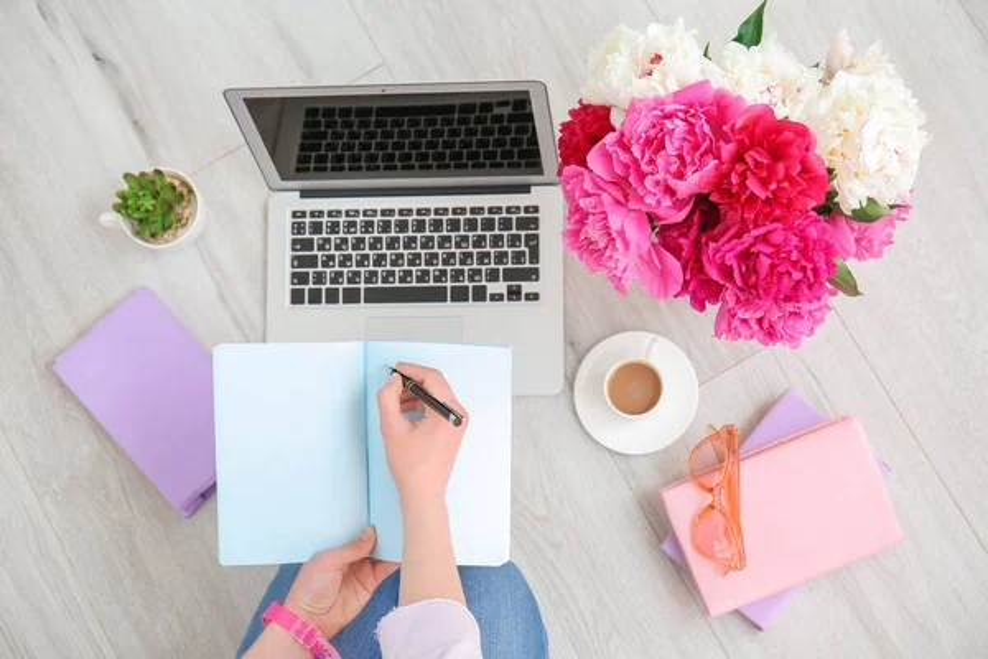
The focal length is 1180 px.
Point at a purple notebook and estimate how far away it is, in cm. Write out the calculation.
Position in the image: (759, 437)
Endpoints: (738, 610), (792, 391)
Span in the image = √((792 - 738)² + (610 - 391)²) = 226 px
Actual span ≈ 24.2 cm
Depth = focal length × actual span / span in the image = 1180 × 24.2 / 226 = 126.4 cm
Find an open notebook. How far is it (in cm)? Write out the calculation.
Position in the image: (341, 457)
Endpoints: (216, 450), (509, 450)
Span in the image = 509 - 216 = 293 px
Actual span ≈ 28.8 cm
Depth = focal length × actual span / span in the image = 1180 × 28.8 / 293 = 116.0 cm
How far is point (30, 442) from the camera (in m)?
1.32
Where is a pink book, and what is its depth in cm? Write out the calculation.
Position in the image: (797, 518)
Endpoints: (690, 570), (878, 467)
Span in the image = √((878 - 690)² + (570 - 467)²) = 214 px
Actual span ≈ 22.5 cm
Depth = focal length × actual span / span in the image = 1180 × 22.5 / 214 = 124.1 cm
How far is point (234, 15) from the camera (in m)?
1.35
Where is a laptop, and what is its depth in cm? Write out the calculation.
Position in the image: (412, 216)
Endpoints: (224, 94), (560, 292)
Span in the image = √((560 - 224)² + (292 - 94)²) = 390 px
Actual span ≈ 41.6 cm
Depth = focal length × actual span / span in the image = 1180 × 41.6 / 390 = 125.9 cm
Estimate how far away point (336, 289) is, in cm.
127.2
